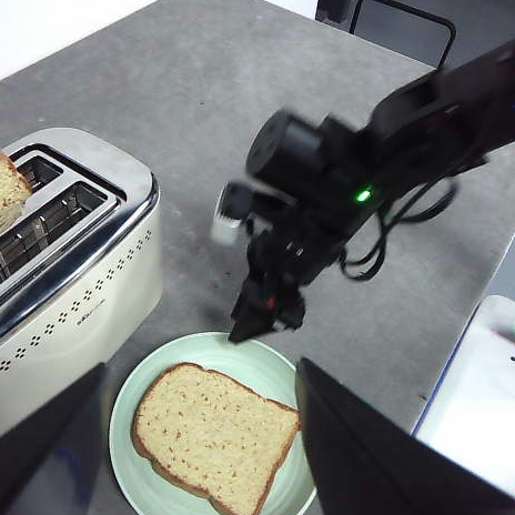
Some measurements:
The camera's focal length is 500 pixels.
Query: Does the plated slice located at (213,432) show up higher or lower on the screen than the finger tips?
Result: lower
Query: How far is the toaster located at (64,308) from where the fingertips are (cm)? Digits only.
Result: 29.3
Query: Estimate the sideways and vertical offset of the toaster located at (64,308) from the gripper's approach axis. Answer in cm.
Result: left by 11.0, then down by 10.7
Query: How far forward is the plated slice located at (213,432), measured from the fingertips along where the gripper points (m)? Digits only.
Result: 0.284
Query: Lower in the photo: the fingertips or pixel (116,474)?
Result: pixel (116,474)
